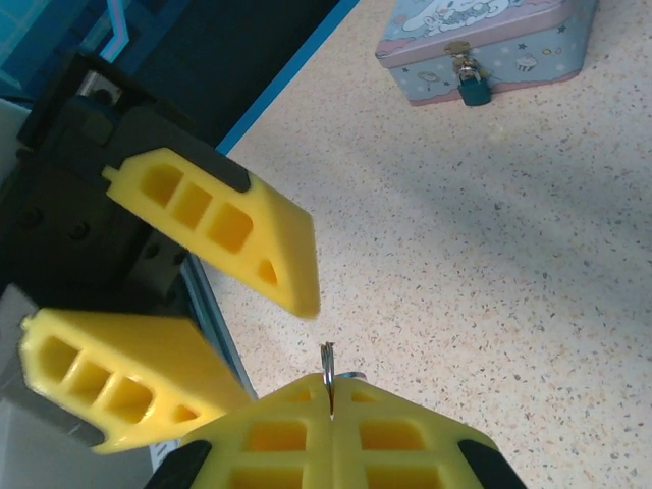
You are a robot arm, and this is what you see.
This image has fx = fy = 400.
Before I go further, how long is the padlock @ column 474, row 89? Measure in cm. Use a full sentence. Based on the photo, the length of the padlock @ column 474, row 89 is estimated at 4.3 cm.
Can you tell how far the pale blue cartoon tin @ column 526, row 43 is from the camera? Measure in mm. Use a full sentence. The range from the camera to the pale blue cartoon tin @ column 526, row 43 is 321 mm.
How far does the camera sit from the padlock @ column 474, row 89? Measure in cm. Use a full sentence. From the viewpoint of this photo, the padlock @ column 474, row 89 is 37.2 cm away.
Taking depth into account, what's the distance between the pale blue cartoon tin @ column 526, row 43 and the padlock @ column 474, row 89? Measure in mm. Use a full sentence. The segment joining the pale blue cartoon tin @ column 526, row 43 and the padlock @ column 474, row 89 has a length of 59 mm.
